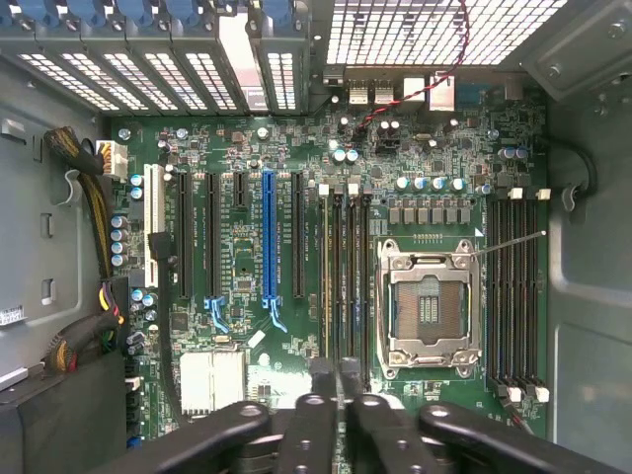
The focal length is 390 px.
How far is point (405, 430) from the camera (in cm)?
9.0
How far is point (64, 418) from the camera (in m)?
0.196
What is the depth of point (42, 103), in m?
0.219
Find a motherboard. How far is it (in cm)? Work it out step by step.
Position in the image: (330, 237)
Edges: (113, 263), (546, 260)
Apparent size = √((546 - 113)² + (263 - 260)²) = 433 px
Physical size ≈ 31.7 cm
Distance = focal length × physical size / apparent size = 390 × 31.7 / 433 = 28.6 cm
